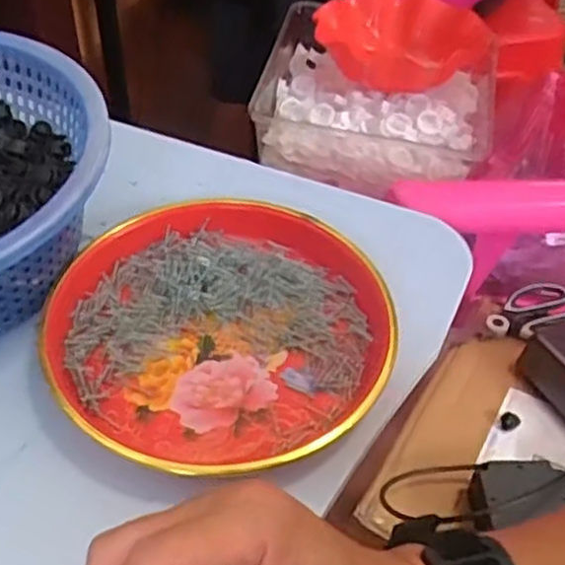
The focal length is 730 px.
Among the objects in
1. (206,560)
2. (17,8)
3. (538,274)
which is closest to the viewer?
(206,560)

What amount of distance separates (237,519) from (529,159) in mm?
852

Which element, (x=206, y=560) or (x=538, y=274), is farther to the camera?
(x=538, y=274)

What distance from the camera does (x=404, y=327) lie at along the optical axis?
0.519 meters

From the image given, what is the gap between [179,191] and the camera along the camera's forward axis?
23.28 inches

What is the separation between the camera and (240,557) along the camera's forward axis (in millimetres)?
228

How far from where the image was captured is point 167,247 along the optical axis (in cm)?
53.0

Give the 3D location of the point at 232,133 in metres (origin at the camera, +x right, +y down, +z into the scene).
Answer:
(-0.112, -0.319, 1.609)

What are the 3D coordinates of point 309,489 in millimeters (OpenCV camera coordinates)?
(15, 119, 417)

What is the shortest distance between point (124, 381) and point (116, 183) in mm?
195

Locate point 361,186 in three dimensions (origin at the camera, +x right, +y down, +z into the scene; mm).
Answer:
(106, -130, 1037)

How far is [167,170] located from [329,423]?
272 mm

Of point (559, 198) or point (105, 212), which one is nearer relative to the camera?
point (105, 212)

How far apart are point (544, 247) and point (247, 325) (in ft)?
1.822

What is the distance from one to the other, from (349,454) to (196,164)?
0.297 m

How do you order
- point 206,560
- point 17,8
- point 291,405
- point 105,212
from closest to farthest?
point 206,560 → point 291,405 → point 105,212 → point 17,8

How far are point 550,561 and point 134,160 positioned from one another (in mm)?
444

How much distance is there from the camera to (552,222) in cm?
76.2

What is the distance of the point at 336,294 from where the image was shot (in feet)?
1.679

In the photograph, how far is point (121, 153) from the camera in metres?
0.615

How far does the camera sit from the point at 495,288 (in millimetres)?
949

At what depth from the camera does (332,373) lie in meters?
0.466

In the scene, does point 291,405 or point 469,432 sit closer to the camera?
point 291,405
